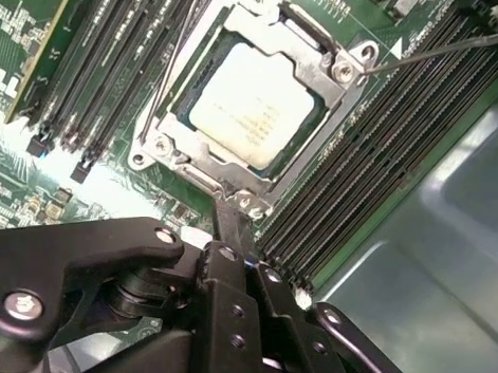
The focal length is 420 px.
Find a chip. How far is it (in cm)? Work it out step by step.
Location: (253, 105)
Edge pixels: (223, 147), (287, 58)
Apparent size = sqrt((287 - 223)^2 + (147 - 58)^2) = 110 px
Physical size ≈ 4.5 cm
Distance = focal length * physical size / apparent size = 420 * 4.5 / 110 = 17.2 cm
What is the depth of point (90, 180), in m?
0.201
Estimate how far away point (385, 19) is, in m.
0.174
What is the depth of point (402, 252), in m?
0.196
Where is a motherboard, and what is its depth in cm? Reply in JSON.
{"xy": [13, 112], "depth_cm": 15.5}
